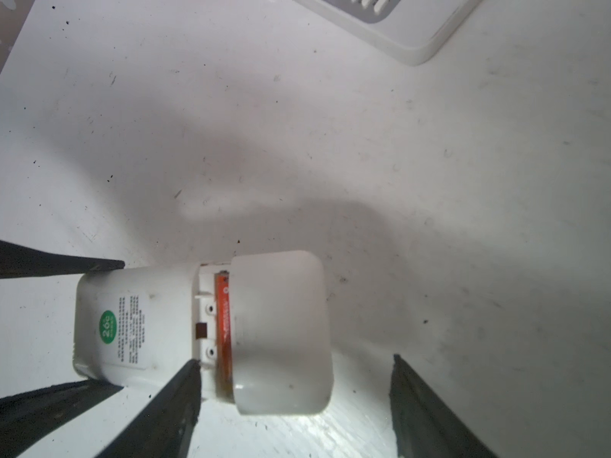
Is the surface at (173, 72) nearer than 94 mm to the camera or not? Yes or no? no
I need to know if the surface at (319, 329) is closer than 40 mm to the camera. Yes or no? no
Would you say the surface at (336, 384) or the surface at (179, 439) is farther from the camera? surface at (336, 384)
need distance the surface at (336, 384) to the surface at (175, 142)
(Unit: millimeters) 193
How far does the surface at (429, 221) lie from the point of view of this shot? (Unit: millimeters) 127
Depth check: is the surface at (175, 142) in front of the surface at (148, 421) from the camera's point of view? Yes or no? no
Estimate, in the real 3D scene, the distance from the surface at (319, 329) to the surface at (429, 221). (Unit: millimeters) 75
